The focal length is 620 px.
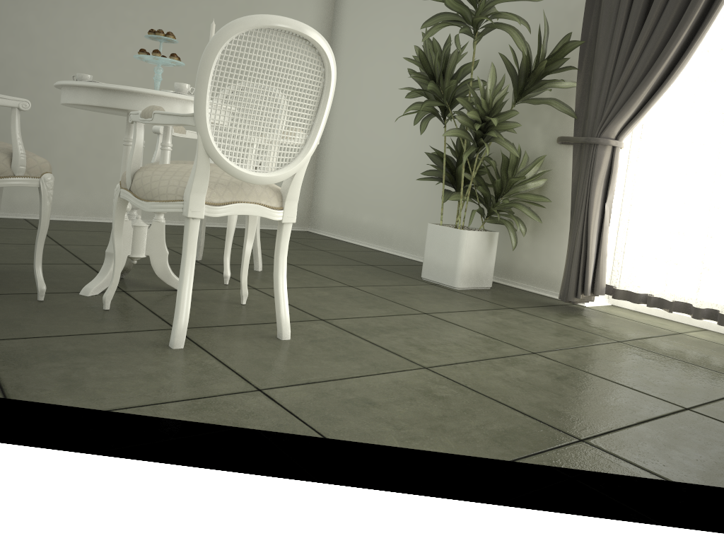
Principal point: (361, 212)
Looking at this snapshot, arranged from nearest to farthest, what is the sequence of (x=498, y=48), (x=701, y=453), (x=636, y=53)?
(x=701, y=453) < (x=636, y=53) < (x=498, y=48)

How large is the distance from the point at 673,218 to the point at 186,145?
3.68 meters

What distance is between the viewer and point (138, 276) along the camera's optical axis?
2.96 metres

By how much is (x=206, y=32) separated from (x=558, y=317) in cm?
363

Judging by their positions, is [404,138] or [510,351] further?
[404,138]

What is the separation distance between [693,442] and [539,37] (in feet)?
7.91

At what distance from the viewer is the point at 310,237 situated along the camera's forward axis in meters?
5.43

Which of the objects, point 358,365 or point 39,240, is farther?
point 39,240

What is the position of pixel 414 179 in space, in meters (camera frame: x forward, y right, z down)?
(4.87, 0.41, -0.26)

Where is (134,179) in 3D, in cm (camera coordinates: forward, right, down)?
(215, -78, -11)

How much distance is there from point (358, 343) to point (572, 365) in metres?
0.80

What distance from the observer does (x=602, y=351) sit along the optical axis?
8.50 feet

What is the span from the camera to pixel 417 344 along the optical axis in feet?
7.69

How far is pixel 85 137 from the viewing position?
469cm

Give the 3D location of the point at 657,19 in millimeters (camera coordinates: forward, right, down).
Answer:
(3113, 1472, -963)

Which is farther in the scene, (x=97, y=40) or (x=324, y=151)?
(x=324, y=151)

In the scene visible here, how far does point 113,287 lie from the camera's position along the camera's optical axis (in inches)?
90.4

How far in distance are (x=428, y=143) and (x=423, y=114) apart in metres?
0.60

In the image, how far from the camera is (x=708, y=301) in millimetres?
3072

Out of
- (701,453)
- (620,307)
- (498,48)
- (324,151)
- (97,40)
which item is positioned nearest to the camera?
(701,453)

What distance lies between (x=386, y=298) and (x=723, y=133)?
183 cm

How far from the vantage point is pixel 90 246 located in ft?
12.0

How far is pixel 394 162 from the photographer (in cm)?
507
